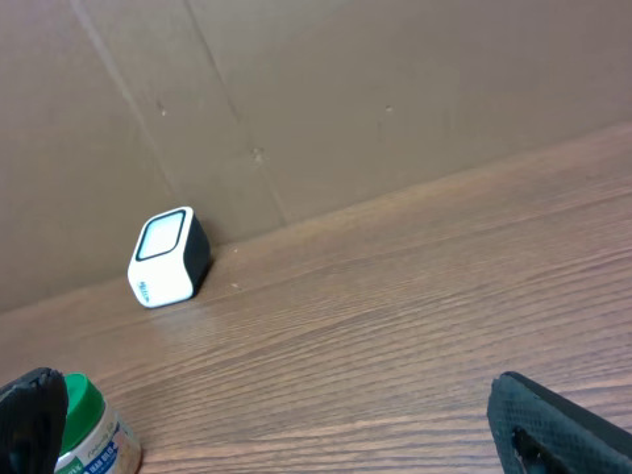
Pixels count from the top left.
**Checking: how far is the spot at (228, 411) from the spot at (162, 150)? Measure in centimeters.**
~41.0 centimetres.

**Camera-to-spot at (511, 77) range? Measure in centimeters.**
~53.0 centimetres.

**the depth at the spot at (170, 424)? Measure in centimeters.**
~36.3 centimetres.

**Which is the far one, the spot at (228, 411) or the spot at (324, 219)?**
The spot at (324, 219).

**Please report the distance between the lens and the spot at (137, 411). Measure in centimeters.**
~39.5 centimetres.

